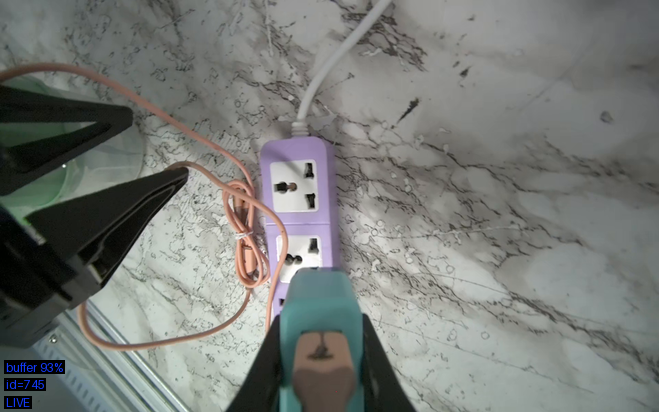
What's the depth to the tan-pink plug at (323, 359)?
6.1 cm

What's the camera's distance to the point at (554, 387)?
16.9 cm

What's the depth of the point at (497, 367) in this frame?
17.6 cm

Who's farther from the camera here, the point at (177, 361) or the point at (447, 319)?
the point at (177, 361)

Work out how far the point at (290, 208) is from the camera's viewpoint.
16.6 cm

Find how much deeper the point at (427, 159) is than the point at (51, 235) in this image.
7.2 cm

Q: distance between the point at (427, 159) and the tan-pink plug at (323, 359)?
15.1 cm

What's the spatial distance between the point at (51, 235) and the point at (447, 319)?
24.2 cm

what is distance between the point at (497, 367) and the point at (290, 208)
19.5 cm

